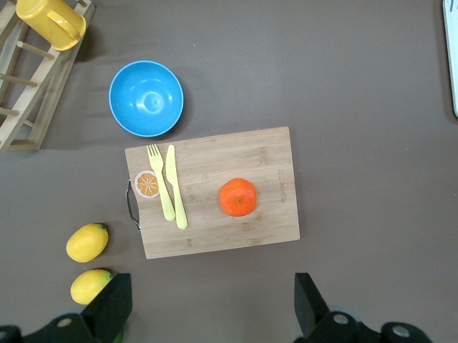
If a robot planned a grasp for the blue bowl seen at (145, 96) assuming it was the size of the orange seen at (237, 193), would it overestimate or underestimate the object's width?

underestimate

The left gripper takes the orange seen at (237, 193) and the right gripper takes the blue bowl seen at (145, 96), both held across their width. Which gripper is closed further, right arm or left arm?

left arm

